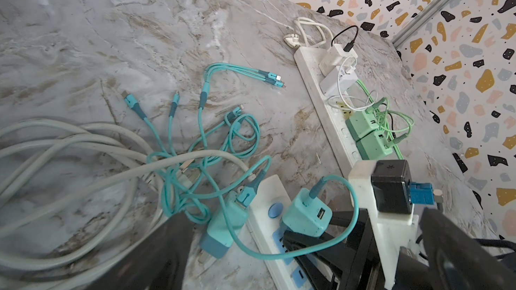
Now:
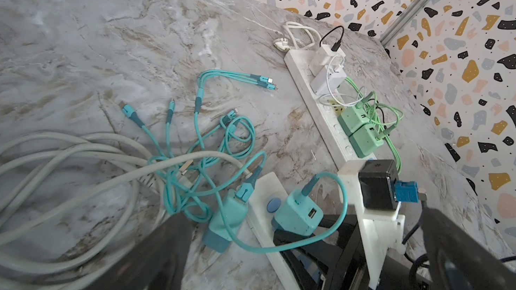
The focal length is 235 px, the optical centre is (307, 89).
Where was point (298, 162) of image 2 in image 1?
[303, 165]
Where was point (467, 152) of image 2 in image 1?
[475, 164]
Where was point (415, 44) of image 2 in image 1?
[428, 48]
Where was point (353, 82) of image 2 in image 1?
[364, 85]
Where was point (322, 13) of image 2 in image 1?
[335, 10]
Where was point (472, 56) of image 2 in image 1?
[488, 65]
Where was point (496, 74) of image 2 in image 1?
[513, 86]
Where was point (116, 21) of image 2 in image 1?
[123, 6]
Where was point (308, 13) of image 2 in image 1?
[321, 9]
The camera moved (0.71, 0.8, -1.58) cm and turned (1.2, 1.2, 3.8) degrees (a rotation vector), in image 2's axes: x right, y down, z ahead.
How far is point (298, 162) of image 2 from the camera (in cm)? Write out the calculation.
Same point in image 1: (303, 165)
Lens distortion: small
With the camera's turn undone = (303, 165) rotated by (-1.2, -1.2, -3.8) degrees = (303, 171)
Parallax in y = 171 - 162 = 9 px, too small to triangulate
Depth by eye: about 37.9 cm
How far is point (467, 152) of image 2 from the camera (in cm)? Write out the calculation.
Same point in image 1: (475, 164)
Lens distortion: small
With the camera's turn undone = (475, 164) rotated by (-1.2, -1.2, -3.8) degrees = (473, 157)
Parallax in x = 473 - 467 = 6 px, too small to triangulate
Depth by eye: about 71.1 cm
